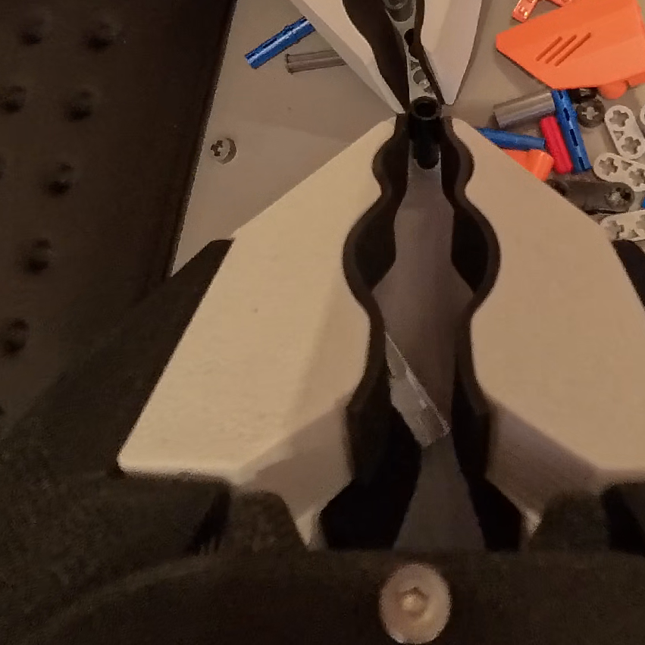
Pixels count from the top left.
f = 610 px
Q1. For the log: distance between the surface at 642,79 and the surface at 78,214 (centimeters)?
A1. 15.5

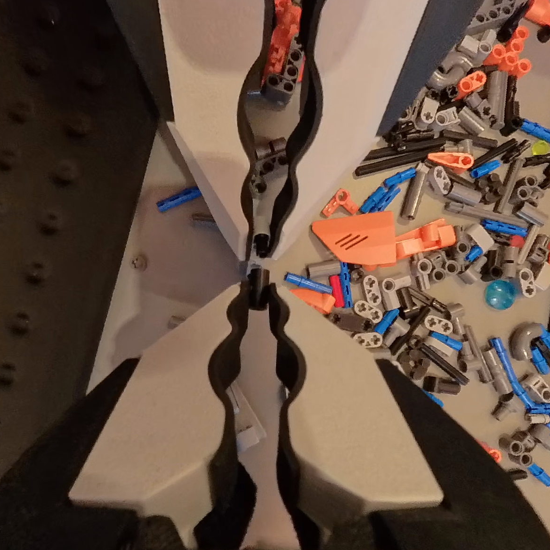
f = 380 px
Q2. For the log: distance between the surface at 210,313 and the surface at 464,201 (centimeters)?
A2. 16.0

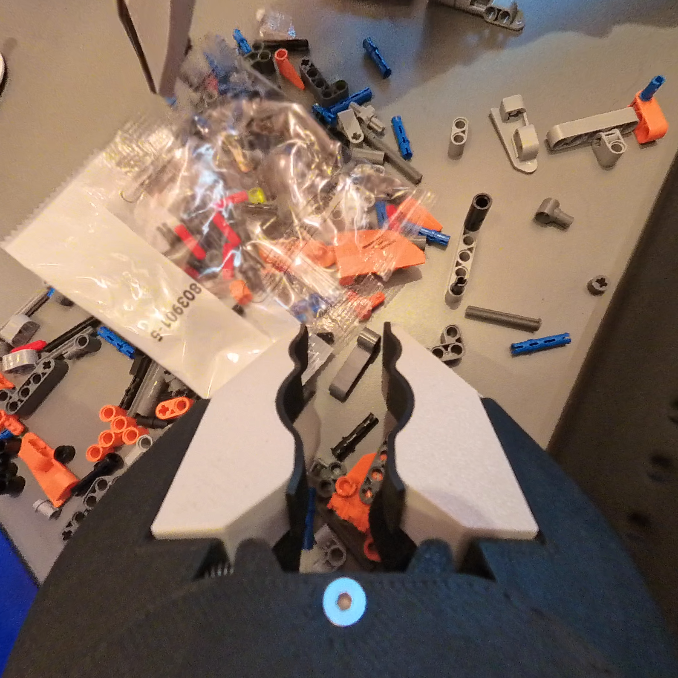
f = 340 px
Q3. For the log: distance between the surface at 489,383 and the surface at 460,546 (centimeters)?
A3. 10.0

